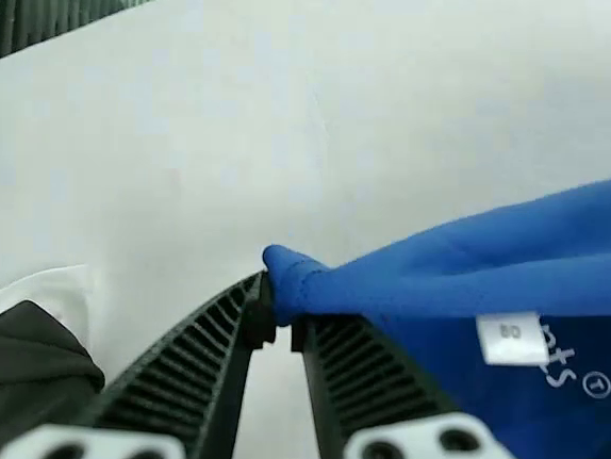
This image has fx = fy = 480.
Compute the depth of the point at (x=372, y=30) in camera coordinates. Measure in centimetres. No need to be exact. 33 centimetres.
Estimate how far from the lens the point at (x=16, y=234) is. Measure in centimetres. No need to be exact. 39 centimetres.
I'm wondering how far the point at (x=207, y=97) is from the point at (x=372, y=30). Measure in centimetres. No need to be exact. 13 centimetres.
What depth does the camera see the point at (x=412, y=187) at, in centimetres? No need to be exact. 29 centimetres.
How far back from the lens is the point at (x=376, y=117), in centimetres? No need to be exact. 31 centimetres.
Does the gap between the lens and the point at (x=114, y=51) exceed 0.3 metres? Yes.
